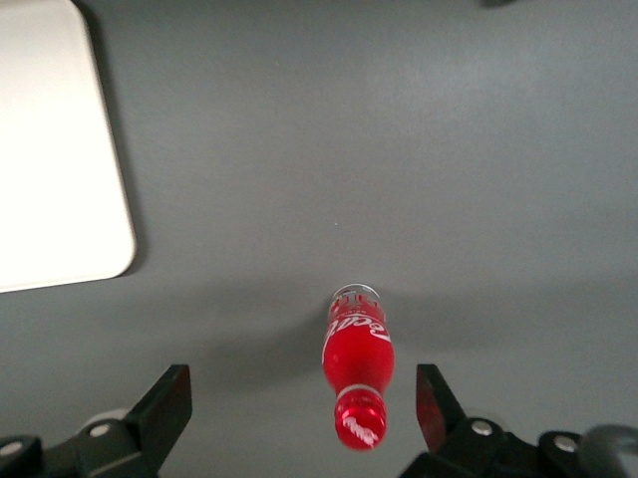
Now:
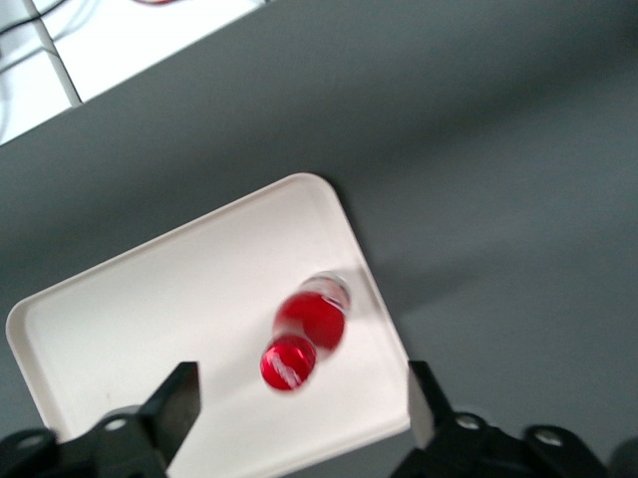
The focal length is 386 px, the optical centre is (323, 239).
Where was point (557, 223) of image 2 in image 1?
[301, 116]
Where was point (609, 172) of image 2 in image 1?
[365, 77]
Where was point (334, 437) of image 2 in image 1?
[39, 277]
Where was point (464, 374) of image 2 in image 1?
[177, 246]
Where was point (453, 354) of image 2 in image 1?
[170, 222]
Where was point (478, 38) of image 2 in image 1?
out of view
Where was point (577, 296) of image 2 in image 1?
[303, 196]
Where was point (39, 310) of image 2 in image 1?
out of view
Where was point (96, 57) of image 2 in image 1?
out of view
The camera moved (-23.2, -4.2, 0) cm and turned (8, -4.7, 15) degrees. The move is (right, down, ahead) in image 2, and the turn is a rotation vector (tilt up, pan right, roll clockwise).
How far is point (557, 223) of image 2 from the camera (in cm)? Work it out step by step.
Match in image 1: (301, 116)
Lens distortion: small
With the camera's turn undone = (301, 116) rotated by (-8, 4.7, -15) degrees = (310, 178)
Disparity in x = 310 − 557 = -247 px
Pixels from centre = 310 − 323 = -13 px
Depth = (focal length × move right − pixels from centre × move ahead) / disparity = (386 × (-23.2) − (-13) × 0) / (-247) = (-8955.2 − 0) / (-247) = -8955.2 / (-247) = 36.3 cm
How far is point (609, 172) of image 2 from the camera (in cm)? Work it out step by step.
Match in image 1: (365, 77)
Lens distortion: small
With the camera's turn undone = (365, 77) rotated by (-8, 4.7, -15) degrees = (359, 127)
Disparity in x = 359 − 609 = -250 px
Pixels from centre = 359 − 323 = 36 px
Depth = (focal length × move right − pixels from centre × move ahead) / disparity = (386 × (-23.2) − 36 × 0) / (-250) = (-8955.2 − 0) / (-250) = -8955.2 / (-250) = 35.8 cm
